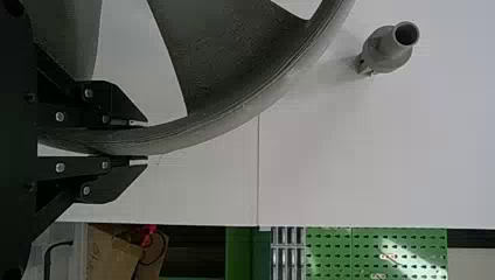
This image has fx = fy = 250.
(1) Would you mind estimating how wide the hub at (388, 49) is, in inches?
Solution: ~2.6 in.
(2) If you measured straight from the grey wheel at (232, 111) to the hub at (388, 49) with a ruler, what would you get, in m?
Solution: ~0.339 m.
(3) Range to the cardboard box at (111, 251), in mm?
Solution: ~743 mm.
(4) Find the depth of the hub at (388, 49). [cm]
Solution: ~35.9 cm.
